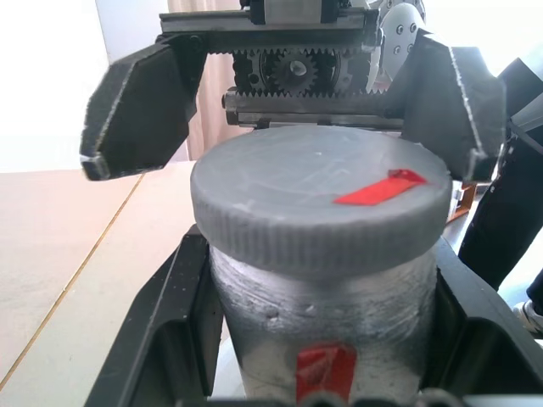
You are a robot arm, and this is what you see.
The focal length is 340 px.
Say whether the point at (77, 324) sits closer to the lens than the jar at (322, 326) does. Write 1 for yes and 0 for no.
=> 0
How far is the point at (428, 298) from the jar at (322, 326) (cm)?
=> 2.2 centimeters
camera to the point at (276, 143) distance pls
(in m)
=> 0.072 meters
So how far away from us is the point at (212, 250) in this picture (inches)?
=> 2.6 inches
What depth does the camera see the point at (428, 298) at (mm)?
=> 64 millimeters
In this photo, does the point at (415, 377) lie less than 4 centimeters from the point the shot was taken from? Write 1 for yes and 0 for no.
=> 0
